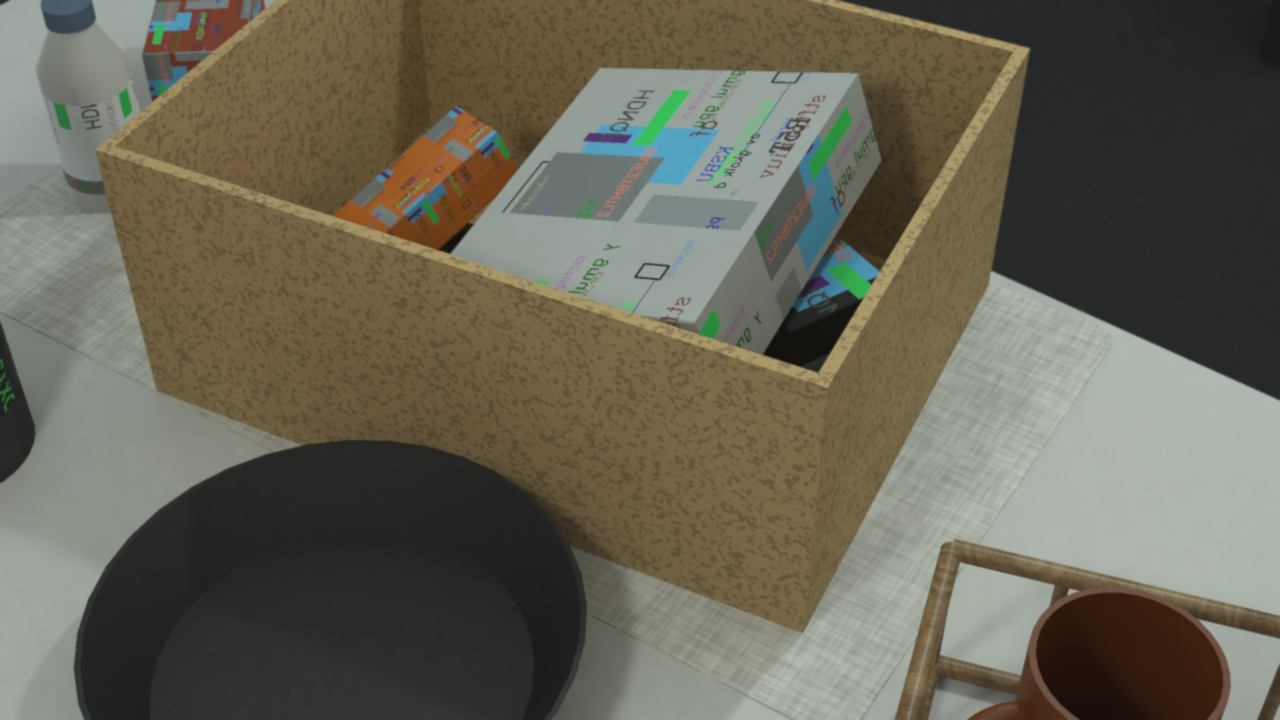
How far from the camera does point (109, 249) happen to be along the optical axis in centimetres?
111.0

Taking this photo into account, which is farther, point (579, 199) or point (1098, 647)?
point (579, 199)

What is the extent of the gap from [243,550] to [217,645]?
58mm

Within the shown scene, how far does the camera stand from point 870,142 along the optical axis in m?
0.98

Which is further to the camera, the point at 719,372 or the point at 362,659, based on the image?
the point at 362,659

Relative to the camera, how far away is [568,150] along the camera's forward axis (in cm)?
98.7

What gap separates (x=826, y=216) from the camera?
0.94m

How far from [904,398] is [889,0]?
206.5 cm

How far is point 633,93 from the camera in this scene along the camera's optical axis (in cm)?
101.1

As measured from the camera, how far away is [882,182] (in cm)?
106.2

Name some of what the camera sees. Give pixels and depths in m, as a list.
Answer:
- bottle [83,94]: 1.076 m

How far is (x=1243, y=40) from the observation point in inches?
110.62

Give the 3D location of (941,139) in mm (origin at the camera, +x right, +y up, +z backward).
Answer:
(175, 128, -1024)

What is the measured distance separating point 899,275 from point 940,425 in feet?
0.59

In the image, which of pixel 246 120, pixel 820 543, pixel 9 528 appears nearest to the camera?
pixel 820 543

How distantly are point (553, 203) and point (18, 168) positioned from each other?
43.1 cm

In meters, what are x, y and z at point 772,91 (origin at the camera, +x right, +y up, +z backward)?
(0.073, 0.147, -0.967)

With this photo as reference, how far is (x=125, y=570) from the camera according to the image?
86.7 centimetres
